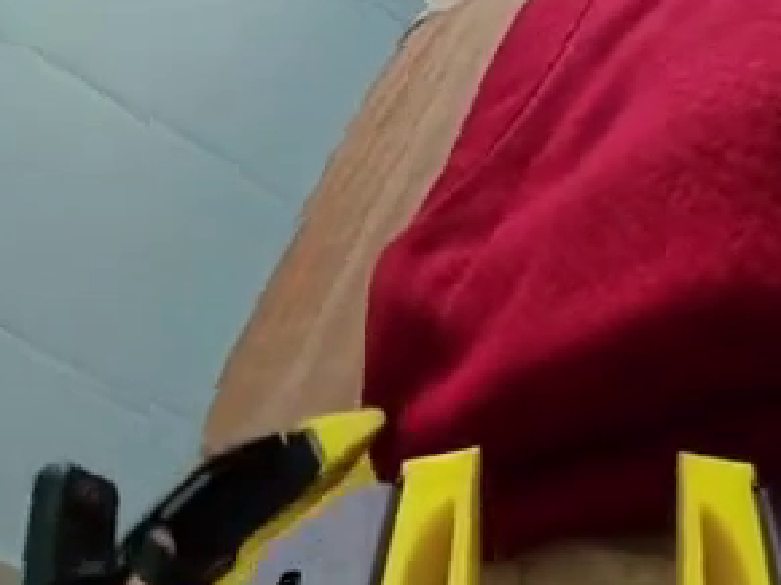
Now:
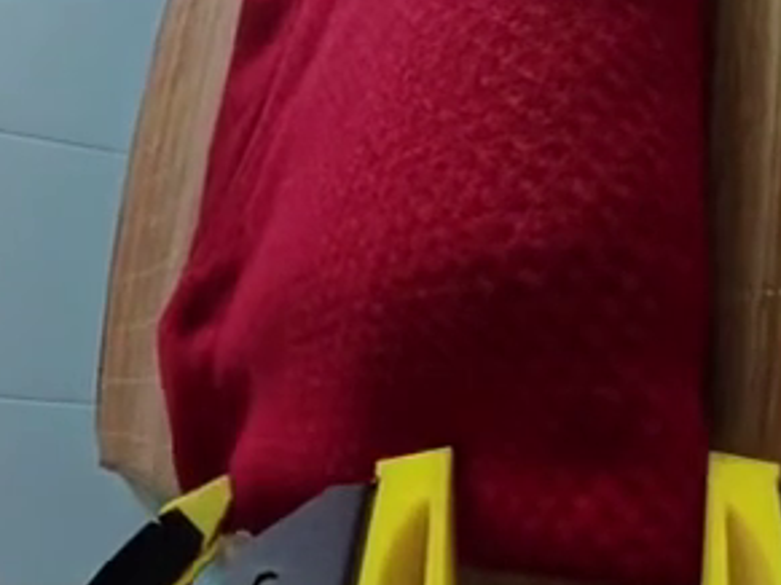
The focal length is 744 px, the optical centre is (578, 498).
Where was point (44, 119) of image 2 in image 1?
[231, 143]
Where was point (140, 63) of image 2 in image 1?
[333, 123]
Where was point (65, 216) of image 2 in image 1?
[223, 238]
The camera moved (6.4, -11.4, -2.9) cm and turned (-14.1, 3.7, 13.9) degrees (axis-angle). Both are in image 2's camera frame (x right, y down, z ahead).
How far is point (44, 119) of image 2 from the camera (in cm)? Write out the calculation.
Same point in image 1: (231, 143)
Lens distortion: too large to triangulate
Estimated depth: about 138.7 cm
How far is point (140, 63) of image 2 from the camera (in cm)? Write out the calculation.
Same point in image 1: (333, 123)
Lens distortion: too large to triangulate
Estimated depth: about 148.4 cm
